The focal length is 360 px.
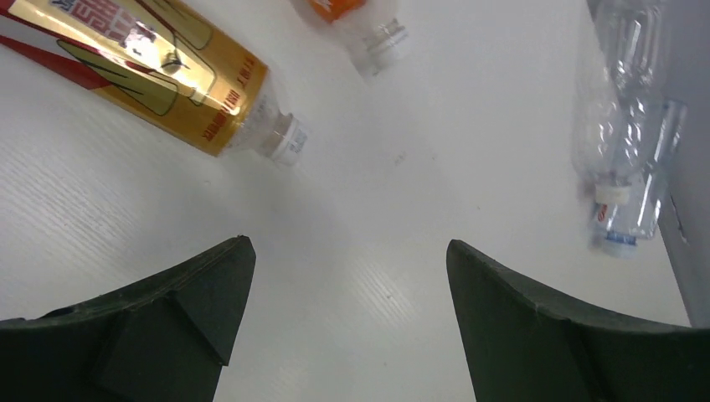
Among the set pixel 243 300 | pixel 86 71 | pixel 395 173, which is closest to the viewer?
pixel 243 300

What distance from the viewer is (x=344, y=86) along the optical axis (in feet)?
0.930

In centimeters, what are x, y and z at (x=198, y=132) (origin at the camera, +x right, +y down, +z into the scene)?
(-8.8, -4.0, 19.8)

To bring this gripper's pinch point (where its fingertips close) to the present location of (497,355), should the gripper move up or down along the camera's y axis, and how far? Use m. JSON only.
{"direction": "down", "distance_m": 0.022}

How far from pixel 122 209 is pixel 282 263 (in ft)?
0.381

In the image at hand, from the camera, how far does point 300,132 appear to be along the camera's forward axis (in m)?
0.255

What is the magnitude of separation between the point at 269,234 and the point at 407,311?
0.156 m

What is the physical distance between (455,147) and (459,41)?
0.093 metres

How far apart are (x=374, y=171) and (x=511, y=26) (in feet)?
0.633

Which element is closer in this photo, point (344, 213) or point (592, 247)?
point (344, 213)

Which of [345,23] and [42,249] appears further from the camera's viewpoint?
[345,23]

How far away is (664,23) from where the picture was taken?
1.141 feet

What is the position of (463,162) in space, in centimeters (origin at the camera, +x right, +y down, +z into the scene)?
(9.8, -4.1, 34.4)

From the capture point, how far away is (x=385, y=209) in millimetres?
319

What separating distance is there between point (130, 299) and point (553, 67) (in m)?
0.413

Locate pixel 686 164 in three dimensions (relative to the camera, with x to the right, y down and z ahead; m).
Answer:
(0.408, -0.051, 0.449)

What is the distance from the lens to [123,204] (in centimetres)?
23.6

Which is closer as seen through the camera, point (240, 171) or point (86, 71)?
point (86, 71)

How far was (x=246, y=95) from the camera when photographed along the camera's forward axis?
0.196 meters

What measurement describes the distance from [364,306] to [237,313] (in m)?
0.207

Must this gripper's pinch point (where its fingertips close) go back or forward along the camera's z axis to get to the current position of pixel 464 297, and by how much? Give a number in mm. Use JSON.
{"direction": "back", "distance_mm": 27}

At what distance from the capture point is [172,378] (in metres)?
0.088

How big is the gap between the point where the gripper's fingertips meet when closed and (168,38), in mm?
134

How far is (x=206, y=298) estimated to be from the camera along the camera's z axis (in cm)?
10.6

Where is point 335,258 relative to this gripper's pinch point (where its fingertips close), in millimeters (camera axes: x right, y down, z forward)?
(-16, 28, 157)

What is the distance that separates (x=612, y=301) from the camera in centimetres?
48.9

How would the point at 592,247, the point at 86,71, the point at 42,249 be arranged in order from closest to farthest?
the point at 86,71 → the point at 42,249 → the point at 592,247
